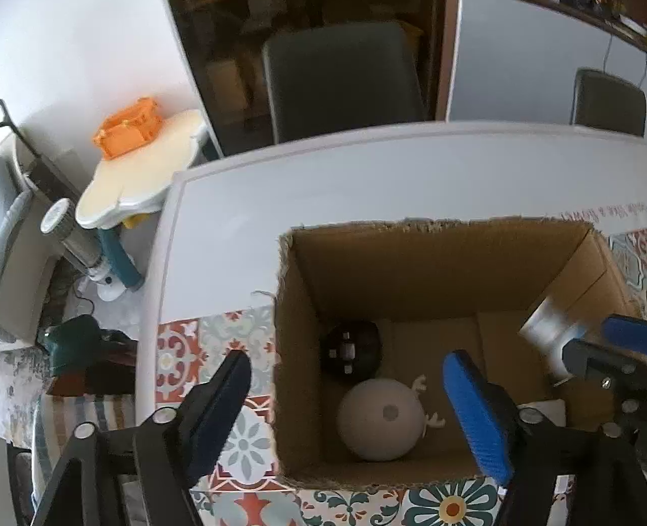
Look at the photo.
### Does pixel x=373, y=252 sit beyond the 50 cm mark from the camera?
no

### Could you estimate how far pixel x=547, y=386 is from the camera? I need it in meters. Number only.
0.228

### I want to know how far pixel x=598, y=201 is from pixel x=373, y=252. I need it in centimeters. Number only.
46.4

